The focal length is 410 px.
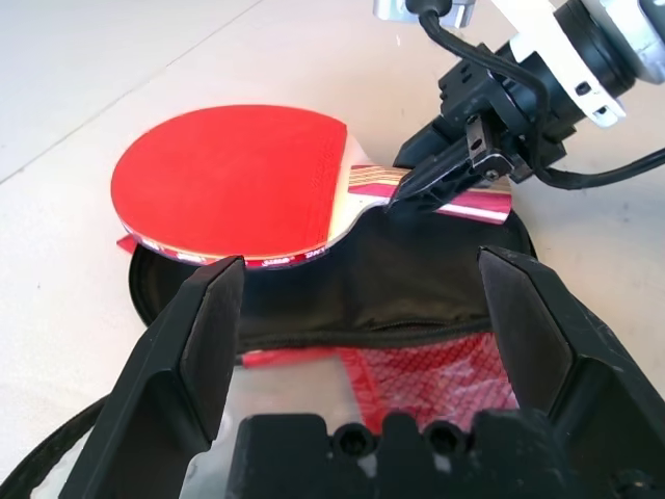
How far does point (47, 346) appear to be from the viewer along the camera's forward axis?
0.24 m

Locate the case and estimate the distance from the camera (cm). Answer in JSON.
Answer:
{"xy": [364, 286], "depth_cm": 25.2}

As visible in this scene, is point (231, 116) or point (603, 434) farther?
point (231, 116)

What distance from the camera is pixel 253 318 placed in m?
0.24

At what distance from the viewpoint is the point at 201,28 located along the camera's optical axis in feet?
1.67

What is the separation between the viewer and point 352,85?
1.355 feet

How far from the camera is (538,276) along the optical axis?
0.09 m

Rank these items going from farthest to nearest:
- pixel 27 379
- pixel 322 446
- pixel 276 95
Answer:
pixel 276 95 → pixel 27 379 → pixel 322 446

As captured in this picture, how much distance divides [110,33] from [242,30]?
0.548 feet

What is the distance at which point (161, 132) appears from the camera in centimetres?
26.8

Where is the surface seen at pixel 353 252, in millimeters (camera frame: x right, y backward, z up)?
(13, -266, 0)

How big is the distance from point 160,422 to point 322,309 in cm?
16.9

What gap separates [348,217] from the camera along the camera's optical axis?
24.3cm

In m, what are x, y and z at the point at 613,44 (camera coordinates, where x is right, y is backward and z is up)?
(0.121, -0.177, 0.090)

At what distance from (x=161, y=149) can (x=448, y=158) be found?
174 millimetres

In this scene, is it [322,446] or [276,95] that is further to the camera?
[276,95]

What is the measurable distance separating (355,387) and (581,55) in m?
0.19

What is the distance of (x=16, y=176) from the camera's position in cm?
34.1
